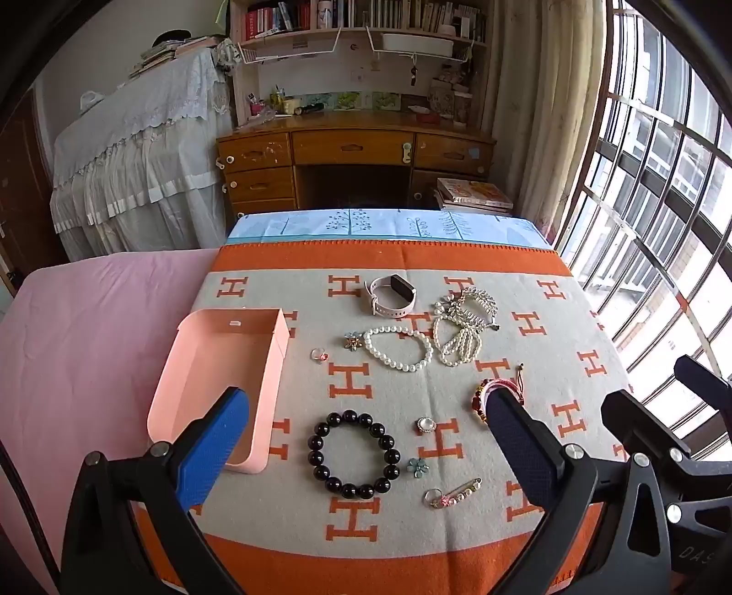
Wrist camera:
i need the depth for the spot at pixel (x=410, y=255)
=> 45.0cm
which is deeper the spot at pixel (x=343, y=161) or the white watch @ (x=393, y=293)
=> the spot at pixel (x=343, y=161)
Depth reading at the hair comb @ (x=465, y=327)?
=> 34.4cm
